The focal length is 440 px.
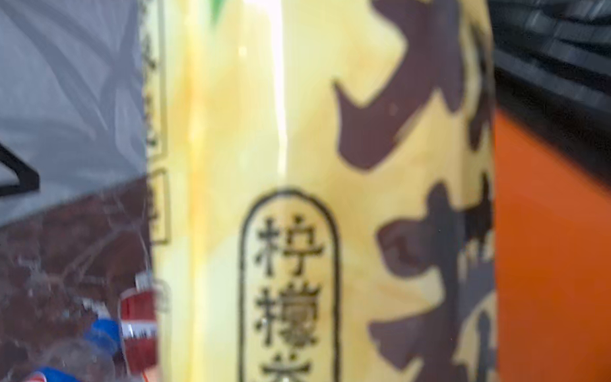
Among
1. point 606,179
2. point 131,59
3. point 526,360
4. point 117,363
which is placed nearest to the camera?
point 606,179

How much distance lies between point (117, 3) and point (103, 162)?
216mm

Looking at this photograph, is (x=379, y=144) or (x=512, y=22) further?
(x=512, y=22)

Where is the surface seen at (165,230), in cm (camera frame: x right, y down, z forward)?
(-1.7, 0.5, 5.5)

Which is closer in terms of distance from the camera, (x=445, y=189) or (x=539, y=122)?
(x=445, y=189)

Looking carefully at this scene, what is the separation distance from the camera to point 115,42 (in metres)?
0.70

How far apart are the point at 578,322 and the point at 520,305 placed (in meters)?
0.03

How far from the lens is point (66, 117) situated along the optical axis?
688mm

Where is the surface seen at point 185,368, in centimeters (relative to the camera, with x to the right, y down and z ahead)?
(-1.4, 1.9, 5.0)

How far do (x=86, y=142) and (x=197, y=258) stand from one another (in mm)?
742

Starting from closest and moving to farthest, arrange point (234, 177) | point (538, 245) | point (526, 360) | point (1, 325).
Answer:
1. point (234, 177)
2. point (538, 245)
3. point (526, 360)
4. point (1, 325)

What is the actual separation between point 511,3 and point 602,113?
54 mm

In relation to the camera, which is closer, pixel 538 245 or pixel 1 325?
pixel 538 245

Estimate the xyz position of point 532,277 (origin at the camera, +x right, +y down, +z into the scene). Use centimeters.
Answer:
(12.5, 4.5, 23.5)

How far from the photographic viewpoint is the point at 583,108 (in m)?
0.18

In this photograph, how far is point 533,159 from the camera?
0.21 m

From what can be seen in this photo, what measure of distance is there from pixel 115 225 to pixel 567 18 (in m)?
0.55

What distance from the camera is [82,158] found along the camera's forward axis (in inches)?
28.37

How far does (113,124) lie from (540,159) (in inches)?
26.33

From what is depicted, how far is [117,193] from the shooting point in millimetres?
656

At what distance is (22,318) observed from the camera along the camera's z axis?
462 mm

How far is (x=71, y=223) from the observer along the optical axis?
59.8 centimetres

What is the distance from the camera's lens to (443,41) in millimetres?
54
